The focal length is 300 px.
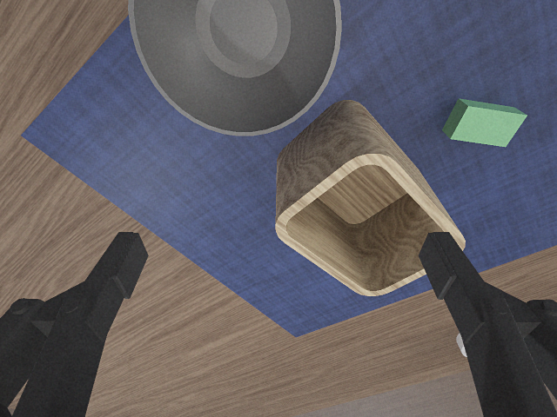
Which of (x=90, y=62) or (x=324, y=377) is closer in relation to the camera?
(x=90, y=62)

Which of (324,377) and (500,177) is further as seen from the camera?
(324,377)

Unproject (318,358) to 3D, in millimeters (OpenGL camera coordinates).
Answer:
(68, -259, -523)

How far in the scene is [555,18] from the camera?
0.206 m

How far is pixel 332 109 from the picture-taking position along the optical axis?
23.6cm

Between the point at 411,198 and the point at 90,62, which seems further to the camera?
the point at 411,198

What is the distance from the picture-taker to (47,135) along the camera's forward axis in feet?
0.859

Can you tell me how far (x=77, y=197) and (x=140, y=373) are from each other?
418 millimetres

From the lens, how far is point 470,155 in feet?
0.893

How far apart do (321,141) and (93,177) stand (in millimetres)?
220

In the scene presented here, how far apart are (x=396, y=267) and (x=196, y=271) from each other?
9.35 inches

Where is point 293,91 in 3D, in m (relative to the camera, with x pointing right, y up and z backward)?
(0.011, 0.083, -0.214)

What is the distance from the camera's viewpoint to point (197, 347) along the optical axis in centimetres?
50.0

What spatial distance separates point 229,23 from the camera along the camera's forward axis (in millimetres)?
205

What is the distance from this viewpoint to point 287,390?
612 mm

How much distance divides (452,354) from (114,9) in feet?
2.090

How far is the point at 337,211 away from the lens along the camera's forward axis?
310 millimetres
